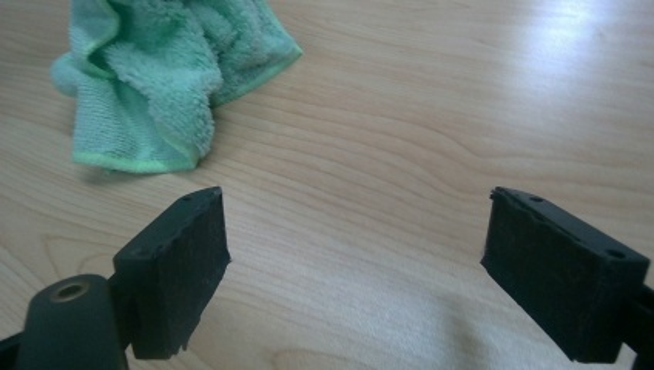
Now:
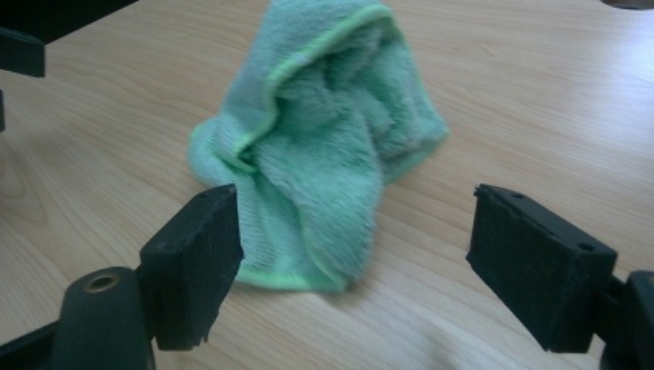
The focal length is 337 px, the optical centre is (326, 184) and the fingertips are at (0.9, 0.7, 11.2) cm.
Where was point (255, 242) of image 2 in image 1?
[114, 133]
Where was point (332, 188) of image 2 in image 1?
[176, 83]
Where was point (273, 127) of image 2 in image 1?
[119, 33]
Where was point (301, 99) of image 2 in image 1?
[133, 2]
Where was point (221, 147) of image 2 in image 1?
[74, 56]
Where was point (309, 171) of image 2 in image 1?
[156, 71]
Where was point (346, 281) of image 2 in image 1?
[195, 156]
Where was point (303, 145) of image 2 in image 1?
[150, 53]
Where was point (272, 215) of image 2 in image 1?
[132, 114]
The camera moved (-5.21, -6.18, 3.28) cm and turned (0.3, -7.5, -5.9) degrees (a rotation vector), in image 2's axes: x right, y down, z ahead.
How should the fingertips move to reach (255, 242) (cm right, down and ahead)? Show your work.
In image 1: (114, 133)
Lens distortion: small
Without the rotation = (114, 133) rotated by (-0.3, 7.5, 5.9) degrees = (177, 120)
Shift in y = 120 - 242 = -122 px
Pixels from centre = 120 - 184 = -64 px
Depth = (focal length · move down - pixels from centre · move ahead) / shift = (337 · (-6.18) - (-64) · 3.28) / (-122) = (-2082.66 - (-209.92)) / (-122) = -1872.74 / (-122) = 15.4 cm
Right of the camera = (x - centre x) · depth / focal length = (255 - 326) · 15.4 / 337 = -3.2 cm
Down from the camera = (y - centre y) · depth / focal length = (242 - 184) · 15.4 / 337 = 2.7 cm
From the fingertips = (right, down, depth) - fingertips = (-3.2, 2.7, 15.4) - (0.9, 0.7, 11.2) = (-4.1, 2.0, 4.2) cm
Between the fingers? no
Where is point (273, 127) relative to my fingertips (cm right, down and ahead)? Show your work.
In image 1: (119, 33)
Lens distortion: small
Without the rotation = (119, 33) rotated by (-0.3, 7.5, 5.9) degrees = (191, 28)
Shift in y = 28 - 127 = -99 px
Pixels from centre = 28 - 184 = -156 px
Depth = (focal length · move down - pixels from centre · move ahead) / shift = (337 · (-6.18) - (-156) · 3.28) / (-99) = (-2082.66 - (-511.68)) / (-99) = -1570.98 / (-99) = 15.9 cm
Right of the camera = (x - centre x) · depth / focal length = (273 - 326) · 15.9 / 337 = -2.5 cm
Down from the camera = (y - centre y) · depth / focal length = (127 - 184) · 15.9 / 337 = -2.7 cm
From the fingertips = (right, down, depth) - fingertips = (-2.5, -2.7, 15.9) - (0.9, 0.7, 11.2) = (-3.4, -3.4, 4.7) cm
Between the fingers? no
